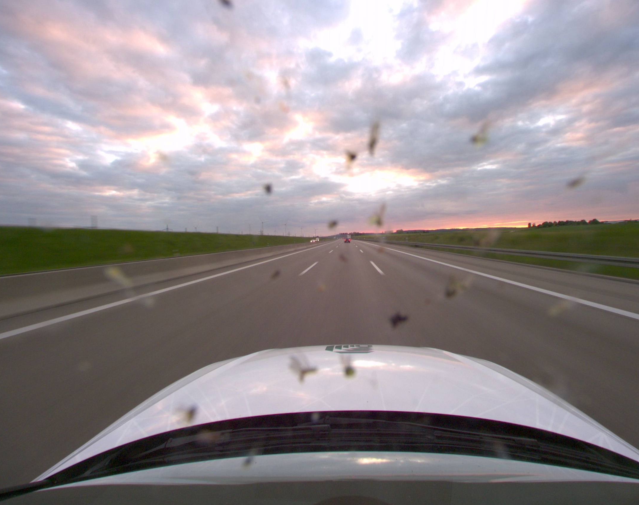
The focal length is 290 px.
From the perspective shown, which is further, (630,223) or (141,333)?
(630,223)

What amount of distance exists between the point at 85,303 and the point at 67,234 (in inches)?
1444

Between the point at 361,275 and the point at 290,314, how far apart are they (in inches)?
234

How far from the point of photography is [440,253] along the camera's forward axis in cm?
2289

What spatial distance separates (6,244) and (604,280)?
42.2 m

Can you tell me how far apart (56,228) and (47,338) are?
133 ft

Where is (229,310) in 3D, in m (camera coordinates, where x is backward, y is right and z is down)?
(-6.42, -1.87, 1.21)

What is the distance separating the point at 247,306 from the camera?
670 cm

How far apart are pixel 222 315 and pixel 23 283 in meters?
4.54

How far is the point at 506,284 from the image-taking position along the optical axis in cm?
827

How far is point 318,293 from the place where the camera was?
26.0ft

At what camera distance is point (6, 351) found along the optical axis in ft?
15.0

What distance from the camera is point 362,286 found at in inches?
350

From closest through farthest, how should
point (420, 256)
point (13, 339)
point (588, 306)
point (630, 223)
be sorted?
point (13, 339) < point (588, 306) < point (630, 223) < point (420, 256)

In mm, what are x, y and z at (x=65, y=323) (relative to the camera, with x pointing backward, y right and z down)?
(-5937, -4701, 1280)

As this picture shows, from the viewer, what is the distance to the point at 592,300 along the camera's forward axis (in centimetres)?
607

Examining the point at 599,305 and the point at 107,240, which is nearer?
the point at 599,305

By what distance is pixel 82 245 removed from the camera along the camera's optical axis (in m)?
35.6

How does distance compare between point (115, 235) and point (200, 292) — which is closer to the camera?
point (200, 292)

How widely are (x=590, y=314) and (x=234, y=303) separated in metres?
7.39

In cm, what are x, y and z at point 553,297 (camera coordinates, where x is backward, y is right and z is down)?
(-640, 556, 106)

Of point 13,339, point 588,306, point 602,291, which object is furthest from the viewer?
point 602,291

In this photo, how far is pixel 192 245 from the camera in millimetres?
56846
